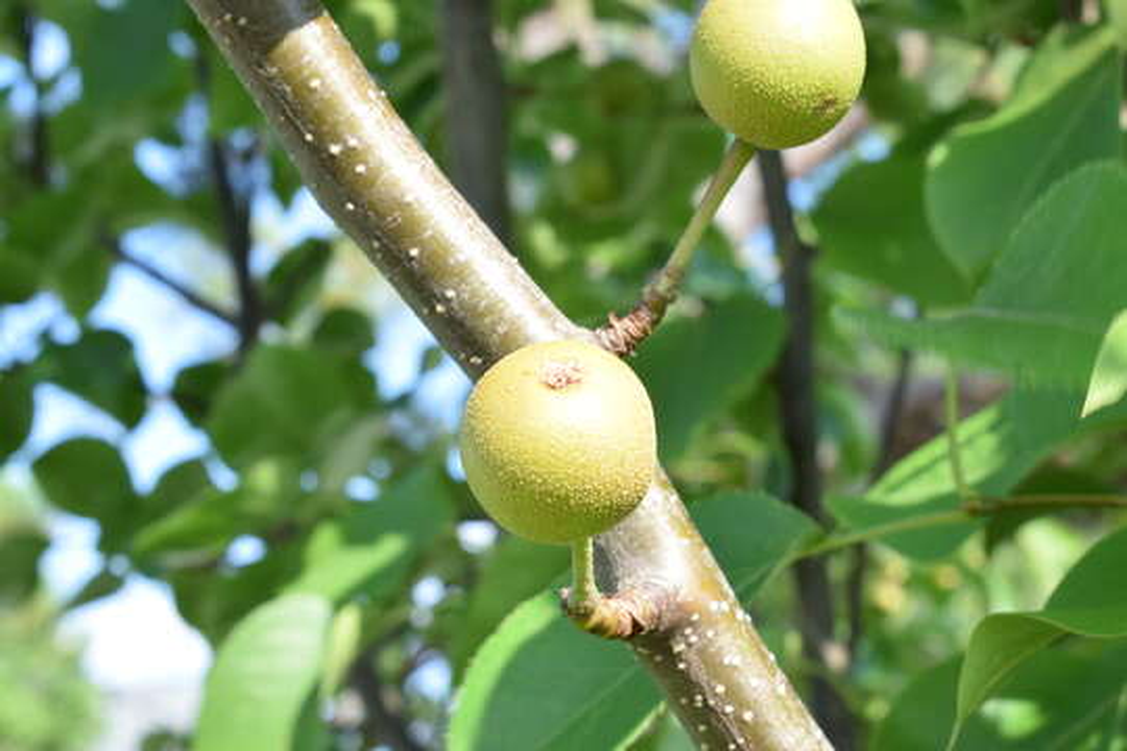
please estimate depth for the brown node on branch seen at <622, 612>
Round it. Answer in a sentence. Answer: In camera coordinates, the brown node on branch seen at <622, 612> has a depth of 33 cm.
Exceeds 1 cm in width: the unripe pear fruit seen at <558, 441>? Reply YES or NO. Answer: YES
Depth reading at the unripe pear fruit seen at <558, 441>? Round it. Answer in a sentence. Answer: The distance between the lens and the unripe pear fruit seen at <558, 441> is 29 cm.
